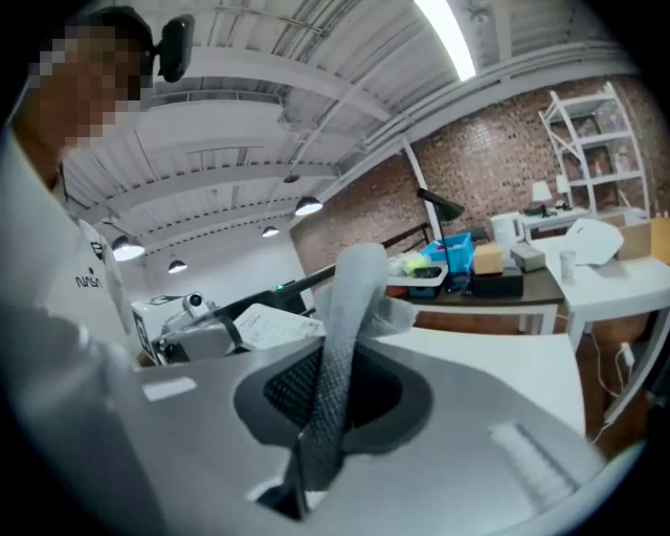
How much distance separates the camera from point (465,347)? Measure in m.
0.33
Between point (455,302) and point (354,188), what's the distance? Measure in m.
3.42
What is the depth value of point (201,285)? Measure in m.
4.16
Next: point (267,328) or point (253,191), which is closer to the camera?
point (267,328)
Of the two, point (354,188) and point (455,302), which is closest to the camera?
point (455,302)
